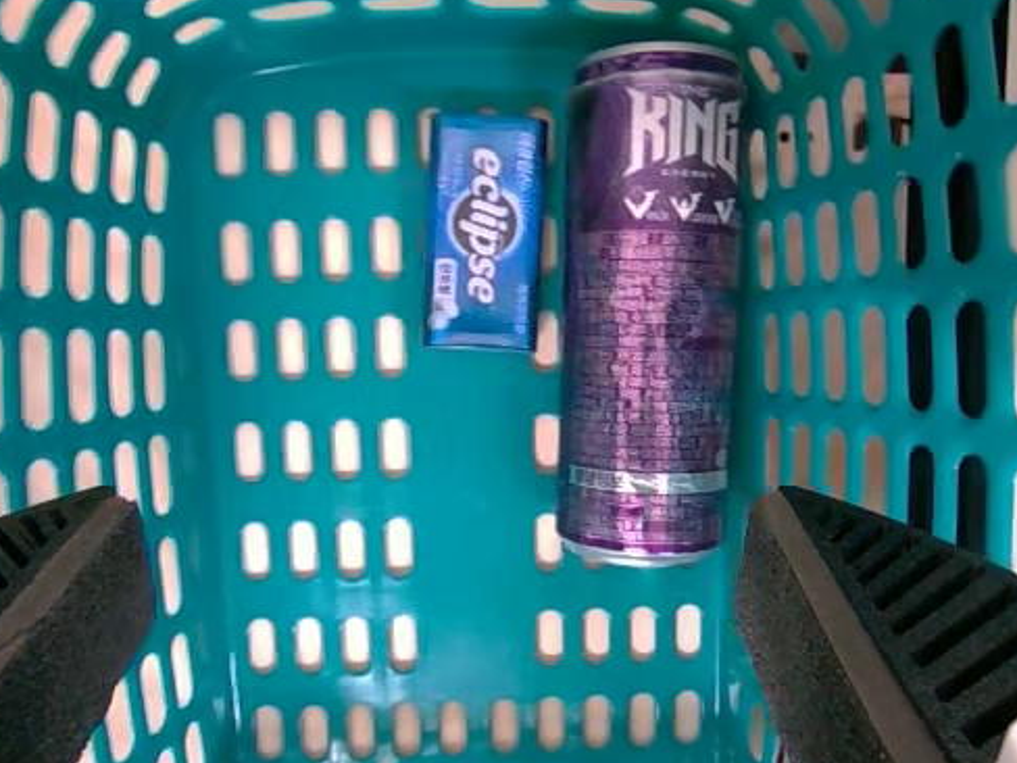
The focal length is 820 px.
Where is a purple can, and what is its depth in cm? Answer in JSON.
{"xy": [653, 307], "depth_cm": 24.7}
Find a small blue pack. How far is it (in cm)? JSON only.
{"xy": [488, 236], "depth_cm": 27.3}
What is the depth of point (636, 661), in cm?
31.6
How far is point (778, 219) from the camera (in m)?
0.259
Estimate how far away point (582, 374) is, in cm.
25.9
